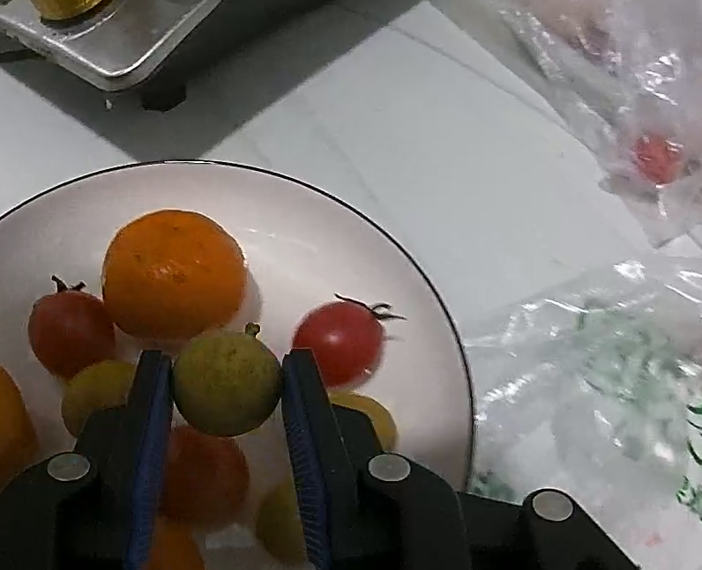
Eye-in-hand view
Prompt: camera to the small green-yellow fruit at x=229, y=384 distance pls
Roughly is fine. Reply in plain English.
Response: In camera coordinates, the small green-yellow fruit at x=229, y=384 has a depth of 11 centimetres.

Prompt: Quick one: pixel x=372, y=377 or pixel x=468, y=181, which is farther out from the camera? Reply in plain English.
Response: Depth comparison of pixel x=468, y=181 and pixel x=372, y=377: the farther is pixel x=468, y=181.

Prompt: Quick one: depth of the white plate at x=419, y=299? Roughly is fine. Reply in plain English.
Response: From the lens, the white plate at x=419, y=299 is about 17 centimetres away.

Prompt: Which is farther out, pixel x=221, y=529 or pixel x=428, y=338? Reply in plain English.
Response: In terms of distance to the camera, between pixel x=221, y=529 and pixel x=428, y=338 the larger belongs to pixel x=428, y=338.

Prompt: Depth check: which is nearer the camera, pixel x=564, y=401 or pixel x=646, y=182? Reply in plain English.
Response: Checking pixel x=564, y=401 against pixel x=646, y=182, the one with less depth is pixel x=564, y=401.

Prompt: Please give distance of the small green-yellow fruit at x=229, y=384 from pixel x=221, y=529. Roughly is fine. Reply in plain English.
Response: As the crow flies, the small green-yellow fruit at x=229, y=384 to pixel x=221, y=529 is 6 centimetres.

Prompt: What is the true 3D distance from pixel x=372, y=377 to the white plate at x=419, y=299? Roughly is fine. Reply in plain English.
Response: The 3D distance between pixel x=372, y=377 and the white plate at x=419, y=299 comes to 3 centimetres.

